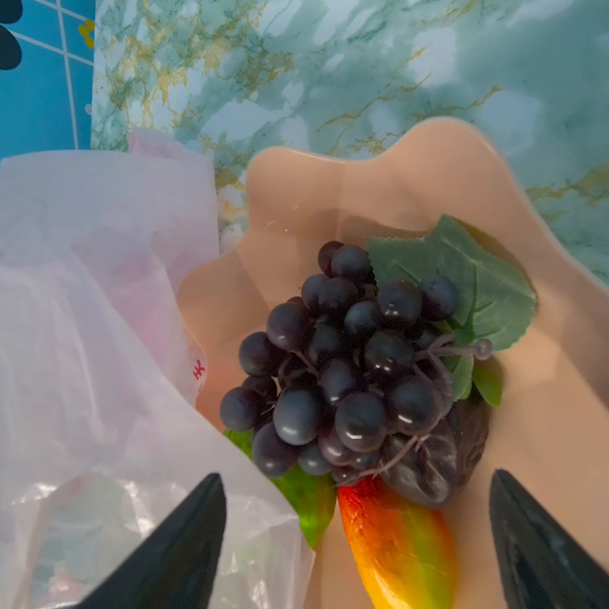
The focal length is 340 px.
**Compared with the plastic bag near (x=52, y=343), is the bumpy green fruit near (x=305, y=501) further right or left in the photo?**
right

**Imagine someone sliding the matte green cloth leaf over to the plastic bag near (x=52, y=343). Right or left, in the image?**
left

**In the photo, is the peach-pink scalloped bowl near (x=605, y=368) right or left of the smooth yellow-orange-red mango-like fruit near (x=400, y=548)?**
right

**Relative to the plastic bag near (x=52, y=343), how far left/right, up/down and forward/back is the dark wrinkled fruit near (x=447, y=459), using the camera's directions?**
136 mm to the right; 47 mm down; 26 mm forward

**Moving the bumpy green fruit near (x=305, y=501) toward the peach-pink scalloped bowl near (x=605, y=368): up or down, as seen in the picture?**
up

